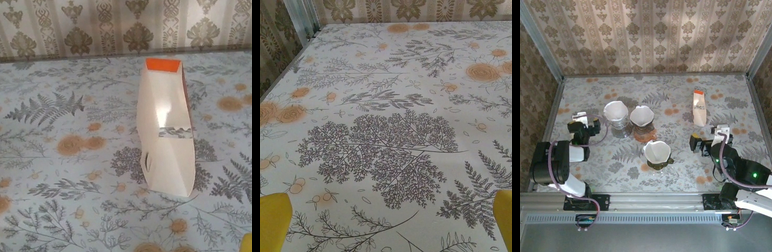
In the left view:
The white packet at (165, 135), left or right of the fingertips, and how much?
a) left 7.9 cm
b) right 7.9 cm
b
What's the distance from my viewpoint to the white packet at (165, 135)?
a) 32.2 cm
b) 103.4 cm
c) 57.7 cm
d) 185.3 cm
a
